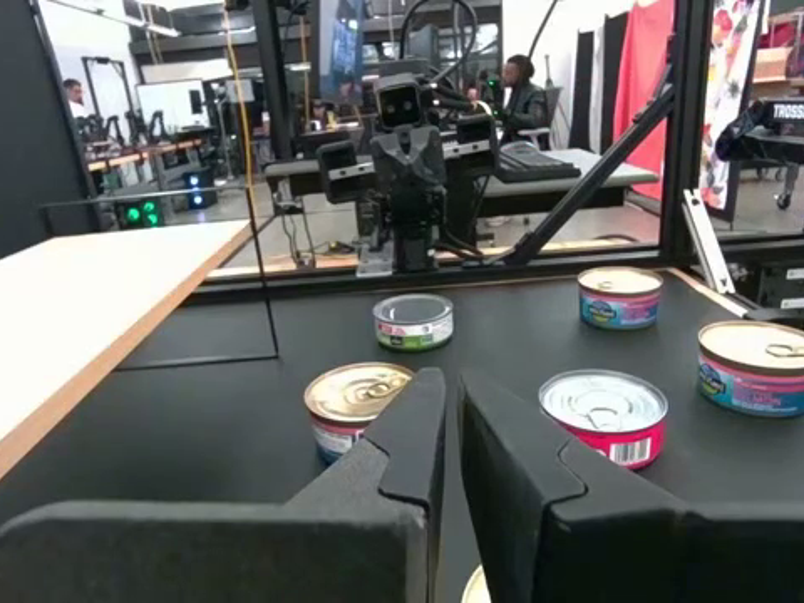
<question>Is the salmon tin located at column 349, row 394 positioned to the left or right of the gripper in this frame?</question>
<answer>left</answer>
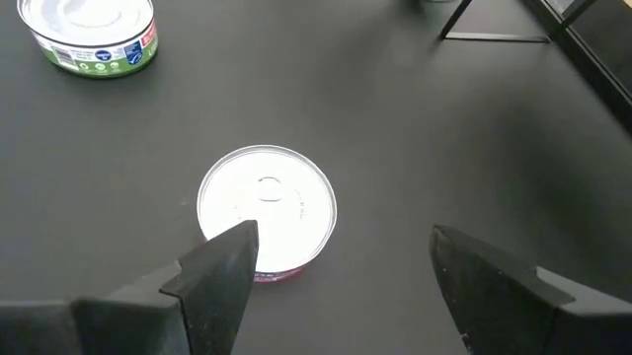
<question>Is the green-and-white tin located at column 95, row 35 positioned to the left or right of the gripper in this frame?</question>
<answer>left</answer>
